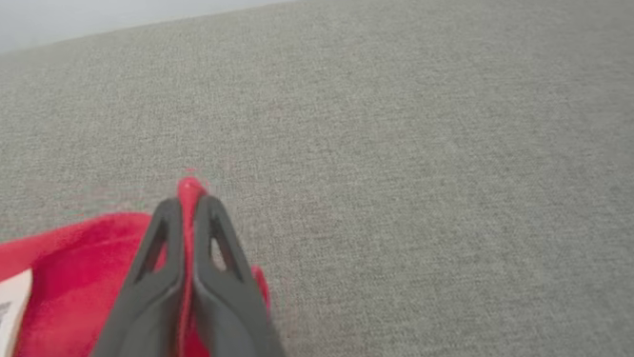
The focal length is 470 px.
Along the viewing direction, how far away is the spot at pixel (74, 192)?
7in
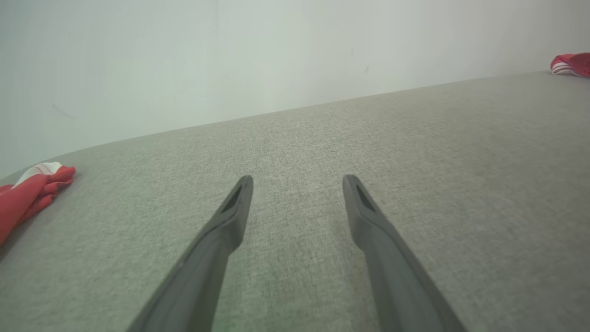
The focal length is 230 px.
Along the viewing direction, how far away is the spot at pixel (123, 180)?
7in
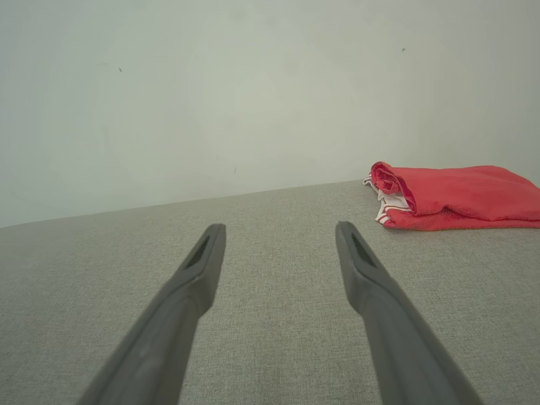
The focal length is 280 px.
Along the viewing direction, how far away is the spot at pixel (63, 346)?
9in
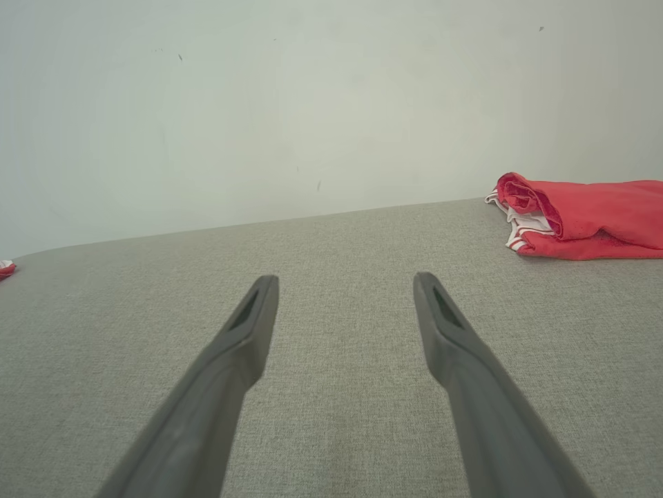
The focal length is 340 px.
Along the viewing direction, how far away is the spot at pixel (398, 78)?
22in
